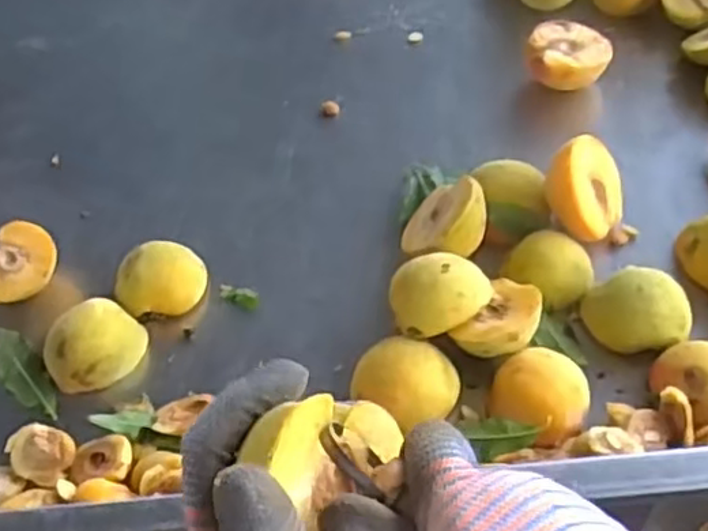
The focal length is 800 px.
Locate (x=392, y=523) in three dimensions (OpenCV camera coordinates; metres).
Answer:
(0.013, 0.083, 0.260)

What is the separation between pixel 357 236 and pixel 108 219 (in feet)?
0.649

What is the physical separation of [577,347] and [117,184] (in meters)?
0.382

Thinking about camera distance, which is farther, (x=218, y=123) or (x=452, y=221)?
(x=218, y=123)

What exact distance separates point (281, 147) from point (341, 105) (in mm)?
66

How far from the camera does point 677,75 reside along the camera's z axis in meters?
0.674

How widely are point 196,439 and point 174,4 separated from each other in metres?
0.616

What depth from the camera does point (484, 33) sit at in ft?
2.370

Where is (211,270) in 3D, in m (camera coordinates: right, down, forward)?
(-0.103, 0.003, 0.581)

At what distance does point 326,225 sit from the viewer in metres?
0.602

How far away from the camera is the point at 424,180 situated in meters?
0.602

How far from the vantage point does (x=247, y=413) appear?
28.9 centimetres

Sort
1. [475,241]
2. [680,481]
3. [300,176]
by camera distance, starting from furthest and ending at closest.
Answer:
1. [300,176]
2. [475,241]
3. [680,481]

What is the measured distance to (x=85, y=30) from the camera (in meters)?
0.781

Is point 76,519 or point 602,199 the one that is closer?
point 76,519

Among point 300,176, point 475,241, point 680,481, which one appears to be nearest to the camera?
point 680,481

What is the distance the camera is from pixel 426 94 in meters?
0.681

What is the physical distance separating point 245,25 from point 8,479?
1.552 ft

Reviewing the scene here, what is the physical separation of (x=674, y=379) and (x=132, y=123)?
48.3 centimetres

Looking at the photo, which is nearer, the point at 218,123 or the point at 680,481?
the point at 680,481

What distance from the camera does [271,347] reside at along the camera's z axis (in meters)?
0.539

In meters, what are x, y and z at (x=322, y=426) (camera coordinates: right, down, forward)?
(-0.011, 0.057, 0.283)

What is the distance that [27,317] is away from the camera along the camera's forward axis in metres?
0.574
